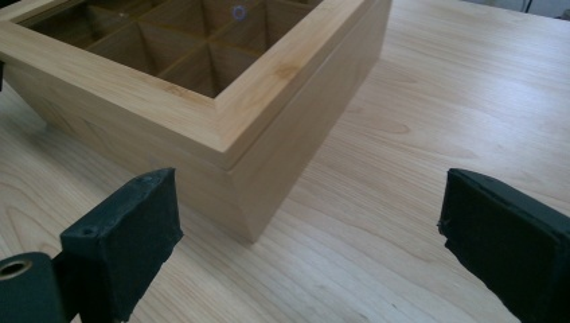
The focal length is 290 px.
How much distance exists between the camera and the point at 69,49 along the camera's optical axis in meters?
0.176

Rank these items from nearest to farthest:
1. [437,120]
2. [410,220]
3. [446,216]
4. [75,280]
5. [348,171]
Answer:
[75,280] → [446,216] → [410,220] → [348,171] → [437,120]

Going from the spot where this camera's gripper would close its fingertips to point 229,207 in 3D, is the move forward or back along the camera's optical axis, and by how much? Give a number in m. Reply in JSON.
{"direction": "forward", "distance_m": 0.047}

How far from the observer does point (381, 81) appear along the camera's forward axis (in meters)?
0.271

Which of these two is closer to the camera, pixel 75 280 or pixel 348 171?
pixel 75 280

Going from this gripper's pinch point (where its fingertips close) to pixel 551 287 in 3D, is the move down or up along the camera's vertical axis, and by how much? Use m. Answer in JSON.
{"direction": "down", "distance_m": 0.019}

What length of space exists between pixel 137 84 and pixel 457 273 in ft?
0.665

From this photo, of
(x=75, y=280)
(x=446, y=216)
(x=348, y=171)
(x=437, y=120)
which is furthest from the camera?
(x=437, y=120)

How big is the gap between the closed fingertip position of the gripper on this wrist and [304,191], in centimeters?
9.2

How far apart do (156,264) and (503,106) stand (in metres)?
0.281

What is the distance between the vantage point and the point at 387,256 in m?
0.172

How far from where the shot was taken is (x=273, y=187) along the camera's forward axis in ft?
0.581

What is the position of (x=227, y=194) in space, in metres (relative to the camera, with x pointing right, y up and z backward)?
(-0.029, -0.017, -0.148)

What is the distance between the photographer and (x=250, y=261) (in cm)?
17.5

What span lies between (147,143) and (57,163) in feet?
0.429

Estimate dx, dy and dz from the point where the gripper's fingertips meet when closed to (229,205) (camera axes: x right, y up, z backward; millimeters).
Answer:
(-39, -17, -45)

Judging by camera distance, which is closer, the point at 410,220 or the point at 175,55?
the point at 410,220

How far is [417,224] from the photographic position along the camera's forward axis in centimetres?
18.3

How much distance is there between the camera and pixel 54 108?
213 millimetres

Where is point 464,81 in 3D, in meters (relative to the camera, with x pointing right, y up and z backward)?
(0.164, 0.072, -0.264)

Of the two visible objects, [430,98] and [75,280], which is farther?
[430,98]

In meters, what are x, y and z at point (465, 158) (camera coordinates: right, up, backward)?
(0.132, 0.002, -0.211)

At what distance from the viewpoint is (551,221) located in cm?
6.0

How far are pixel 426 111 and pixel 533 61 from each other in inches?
5.22

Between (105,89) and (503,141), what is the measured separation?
0.878 ft

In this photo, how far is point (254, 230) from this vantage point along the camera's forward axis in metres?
0.176

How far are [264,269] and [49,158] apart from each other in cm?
20.3
